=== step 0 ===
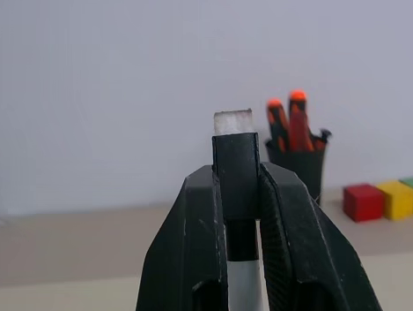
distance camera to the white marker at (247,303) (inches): 3.8
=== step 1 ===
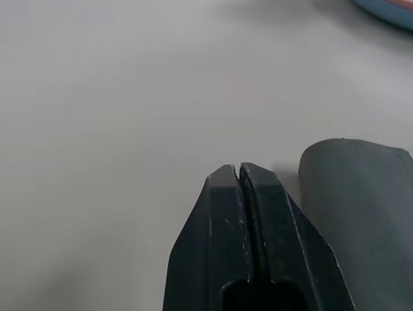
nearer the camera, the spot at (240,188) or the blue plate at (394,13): spot at (240,188)
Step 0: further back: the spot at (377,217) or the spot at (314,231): spot at (377,217)
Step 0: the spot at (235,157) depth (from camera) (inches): 3.9
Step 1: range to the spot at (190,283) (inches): 2.4
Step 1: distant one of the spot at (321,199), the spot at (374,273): spot at (321,199)
